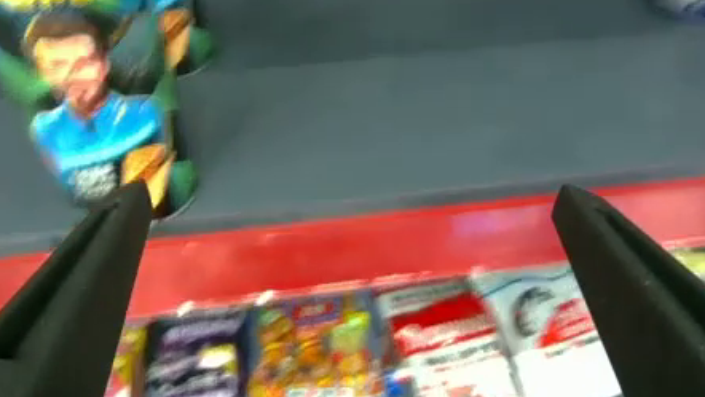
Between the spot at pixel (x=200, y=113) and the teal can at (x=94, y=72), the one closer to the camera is the teal can at (x=94, y=72).
